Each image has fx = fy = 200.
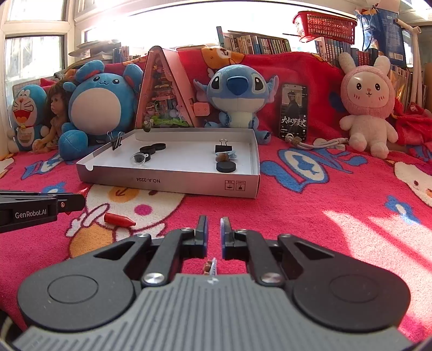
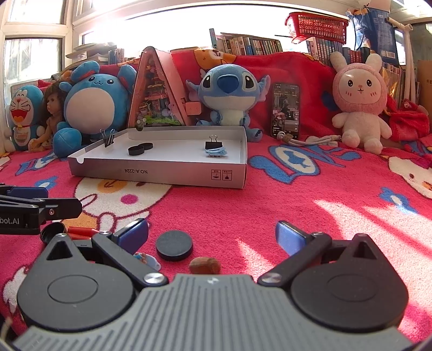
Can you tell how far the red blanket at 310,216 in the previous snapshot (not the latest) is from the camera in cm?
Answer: 22.5 cm.
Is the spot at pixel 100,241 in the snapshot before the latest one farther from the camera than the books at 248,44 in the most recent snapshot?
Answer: No.
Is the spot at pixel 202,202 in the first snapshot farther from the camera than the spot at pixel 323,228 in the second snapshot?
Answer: Yes.
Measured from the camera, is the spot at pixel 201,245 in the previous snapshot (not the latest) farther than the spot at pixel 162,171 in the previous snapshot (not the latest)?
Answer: No.
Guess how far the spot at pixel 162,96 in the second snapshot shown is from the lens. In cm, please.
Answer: 47.8 cm.
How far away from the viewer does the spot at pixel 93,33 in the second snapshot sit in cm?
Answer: 71.0 cm.
